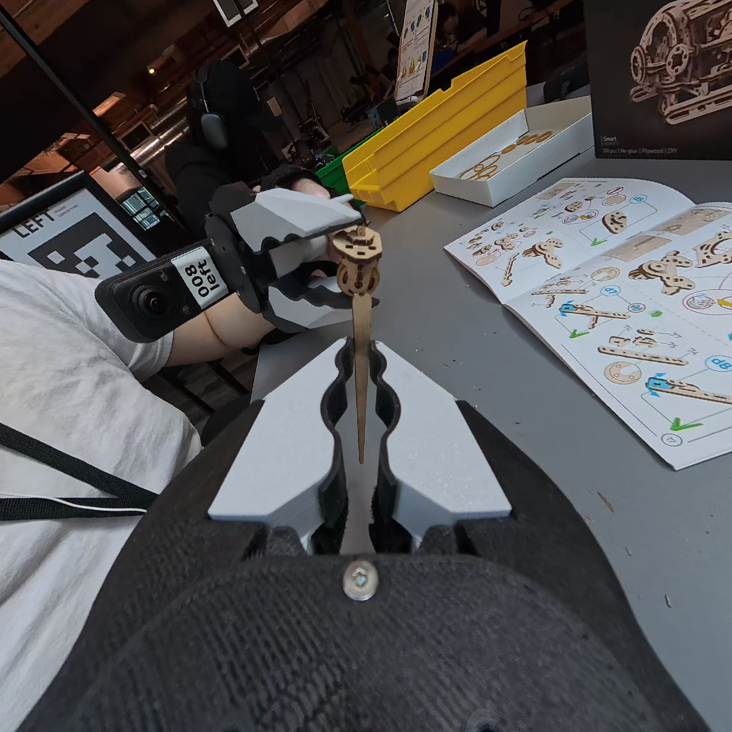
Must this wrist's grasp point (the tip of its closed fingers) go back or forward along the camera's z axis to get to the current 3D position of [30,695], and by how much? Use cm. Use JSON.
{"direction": "forward", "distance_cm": 2.3}

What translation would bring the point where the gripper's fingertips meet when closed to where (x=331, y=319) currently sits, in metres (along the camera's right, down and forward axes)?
(-0.018, -0.013, 0.022)

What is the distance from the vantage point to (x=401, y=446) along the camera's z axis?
0.079 m

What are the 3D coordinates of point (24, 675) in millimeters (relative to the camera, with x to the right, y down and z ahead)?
(-198, 179, 178)

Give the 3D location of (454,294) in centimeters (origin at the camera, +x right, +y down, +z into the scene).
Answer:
(8.4, -6.8, 29.2)

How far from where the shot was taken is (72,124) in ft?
12.950

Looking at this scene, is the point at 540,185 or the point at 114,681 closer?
the point at 114,681

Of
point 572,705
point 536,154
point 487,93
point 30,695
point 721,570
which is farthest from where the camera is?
point 487,93

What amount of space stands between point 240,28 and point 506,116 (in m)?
6.403

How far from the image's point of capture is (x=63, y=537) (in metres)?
0.219

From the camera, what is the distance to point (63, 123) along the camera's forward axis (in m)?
3.855

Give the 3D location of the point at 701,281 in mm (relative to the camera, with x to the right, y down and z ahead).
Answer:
(188, -47, 172)

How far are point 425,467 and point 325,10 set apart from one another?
7.187m

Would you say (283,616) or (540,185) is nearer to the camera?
(283,616)

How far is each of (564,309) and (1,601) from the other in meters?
0.393

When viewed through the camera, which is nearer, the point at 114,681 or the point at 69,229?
the point at 114,681

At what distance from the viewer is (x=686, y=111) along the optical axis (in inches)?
9.32

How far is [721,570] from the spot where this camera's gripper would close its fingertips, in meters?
0.155

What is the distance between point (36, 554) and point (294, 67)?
694.7 cm

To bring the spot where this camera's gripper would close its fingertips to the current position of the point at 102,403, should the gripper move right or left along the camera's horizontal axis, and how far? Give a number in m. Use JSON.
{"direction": "left", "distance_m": 0.250}

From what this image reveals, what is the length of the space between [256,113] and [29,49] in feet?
3.221

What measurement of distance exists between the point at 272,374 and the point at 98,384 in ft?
0.539

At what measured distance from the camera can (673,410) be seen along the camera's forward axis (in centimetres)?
14.1

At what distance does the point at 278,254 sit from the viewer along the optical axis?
217 mm

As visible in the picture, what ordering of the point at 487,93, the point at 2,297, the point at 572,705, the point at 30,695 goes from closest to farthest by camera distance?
the point at 572,705 < the point at 30,695 < the point at 2,297 < the point at 487,93

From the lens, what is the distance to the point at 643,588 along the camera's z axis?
0.360 feet

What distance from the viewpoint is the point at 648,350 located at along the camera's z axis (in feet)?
0.536
